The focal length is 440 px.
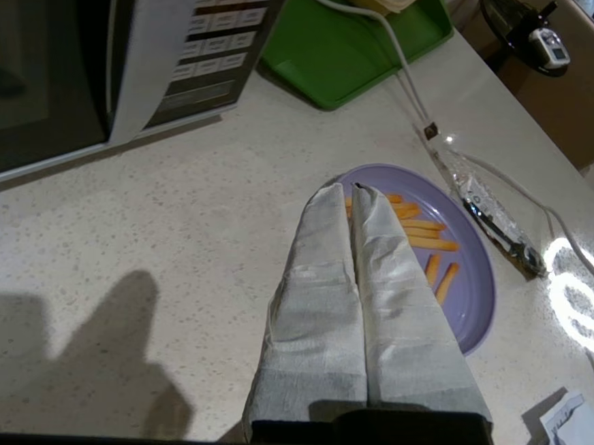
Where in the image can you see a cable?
(410, 80)

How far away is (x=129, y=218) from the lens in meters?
0.321

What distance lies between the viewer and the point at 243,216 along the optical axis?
35.9 centimetres

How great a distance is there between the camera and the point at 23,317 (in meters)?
0.266

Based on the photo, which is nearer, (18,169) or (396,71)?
(18,169)

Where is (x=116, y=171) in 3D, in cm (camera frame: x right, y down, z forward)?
(-13.8, -3.9, 33.5)

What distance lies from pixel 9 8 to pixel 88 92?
74mm

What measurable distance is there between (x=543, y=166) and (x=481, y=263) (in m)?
0.258

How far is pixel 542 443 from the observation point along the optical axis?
0.402m

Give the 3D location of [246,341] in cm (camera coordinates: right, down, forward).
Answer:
(-3.6, 8.4, 30.9)

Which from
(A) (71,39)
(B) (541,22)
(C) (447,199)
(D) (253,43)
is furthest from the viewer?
(B) (541,22)

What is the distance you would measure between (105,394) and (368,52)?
18.05 inches

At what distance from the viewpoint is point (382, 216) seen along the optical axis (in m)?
0.105

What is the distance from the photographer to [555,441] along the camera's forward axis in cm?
39.4

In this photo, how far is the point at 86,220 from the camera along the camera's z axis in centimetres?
30.9

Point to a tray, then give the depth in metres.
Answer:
[351,45], 0.521 metres

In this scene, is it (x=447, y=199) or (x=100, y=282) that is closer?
(x=100, y=282)

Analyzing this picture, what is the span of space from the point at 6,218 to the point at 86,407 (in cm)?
13.6

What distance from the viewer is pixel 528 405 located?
412mm
